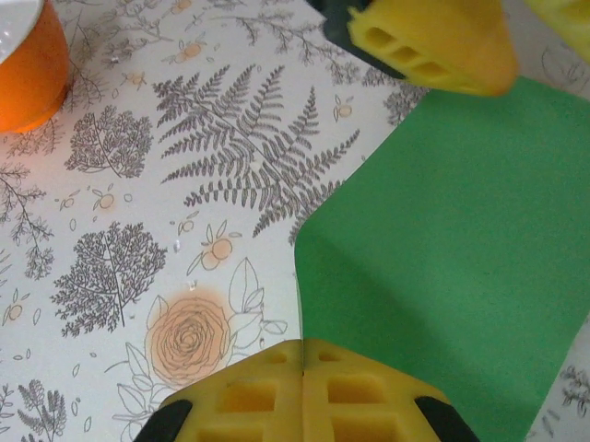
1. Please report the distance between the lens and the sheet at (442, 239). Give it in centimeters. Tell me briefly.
The camera sees the sheet at (442, 239) at a depth of 15.1 centimeters.
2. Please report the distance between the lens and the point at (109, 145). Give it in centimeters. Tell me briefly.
The camera sees the point at (109, 145) at a depth of 22.5 centimeters.
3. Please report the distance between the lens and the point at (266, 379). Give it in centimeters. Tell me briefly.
The camera sees the point at (266, 379) at a depth of 7.0 centimeters.
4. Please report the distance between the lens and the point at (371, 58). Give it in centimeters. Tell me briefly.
The camera sees the point at (371, 58) at a depth of 13.0 centimeters.
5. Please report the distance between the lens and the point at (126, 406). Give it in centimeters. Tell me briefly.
The camera sees the point at (126, 406) at a depth of 15.3 centimeters.
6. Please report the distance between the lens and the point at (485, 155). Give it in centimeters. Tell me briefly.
The camera sees the point at (485, 155) at a depth of 16.1 centimeters.
